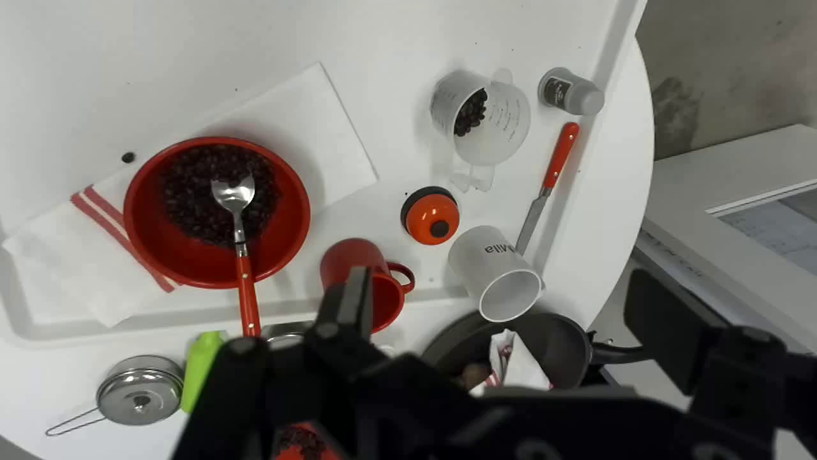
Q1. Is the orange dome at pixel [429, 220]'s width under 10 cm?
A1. yes

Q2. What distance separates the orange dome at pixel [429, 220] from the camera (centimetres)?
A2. 53.7 cm

